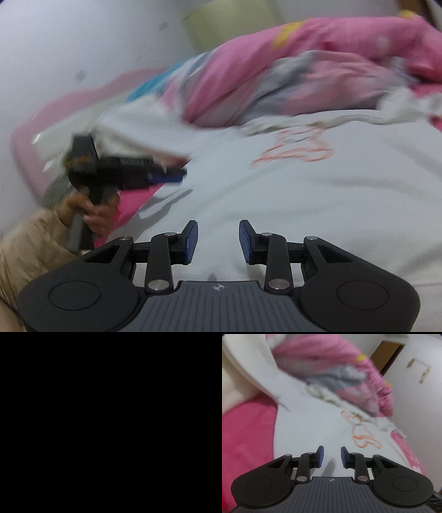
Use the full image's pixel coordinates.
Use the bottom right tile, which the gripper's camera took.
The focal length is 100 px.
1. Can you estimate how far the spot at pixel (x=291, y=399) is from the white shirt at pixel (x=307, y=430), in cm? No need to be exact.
About 11 cm.
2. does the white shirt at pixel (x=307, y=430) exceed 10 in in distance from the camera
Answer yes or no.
No.
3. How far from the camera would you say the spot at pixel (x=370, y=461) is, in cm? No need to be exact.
About 9 cm.
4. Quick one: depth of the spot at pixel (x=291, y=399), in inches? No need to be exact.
About 10 in.
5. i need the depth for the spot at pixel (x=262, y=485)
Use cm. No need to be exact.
About 5 cm.
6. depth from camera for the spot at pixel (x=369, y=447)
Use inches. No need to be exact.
About 11 in.
